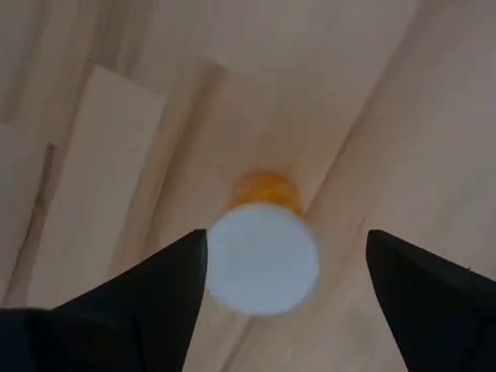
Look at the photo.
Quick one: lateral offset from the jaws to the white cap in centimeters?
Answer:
The left/right displacement of the white cap relative to the tool tip is 1.0 cm to the left.
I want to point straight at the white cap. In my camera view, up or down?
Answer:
To be aimed dead at the white cap, I should move in my camera view down.
